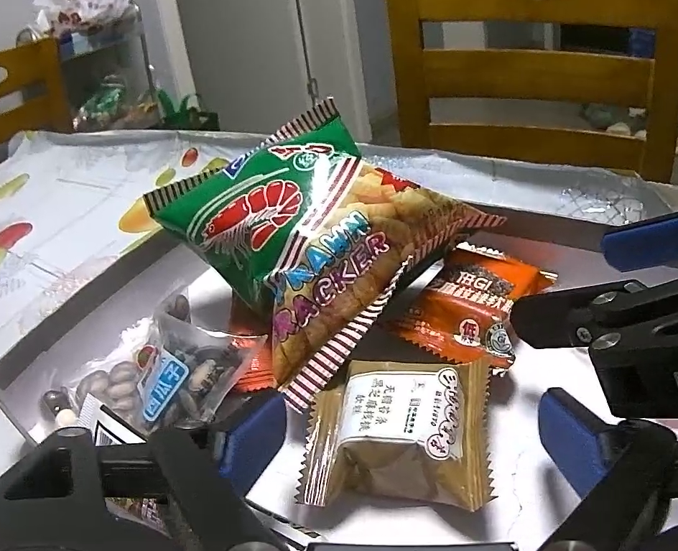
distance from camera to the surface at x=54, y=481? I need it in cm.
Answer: 8 cm
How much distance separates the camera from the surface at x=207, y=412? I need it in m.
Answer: 0.19 m
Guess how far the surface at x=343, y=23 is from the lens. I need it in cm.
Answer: 220 cm
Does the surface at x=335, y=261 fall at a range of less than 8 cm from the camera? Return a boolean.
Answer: false
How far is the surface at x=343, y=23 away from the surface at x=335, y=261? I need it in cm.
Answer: 229 cm
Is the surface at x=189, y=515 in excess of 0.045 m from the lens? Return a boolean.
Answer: true
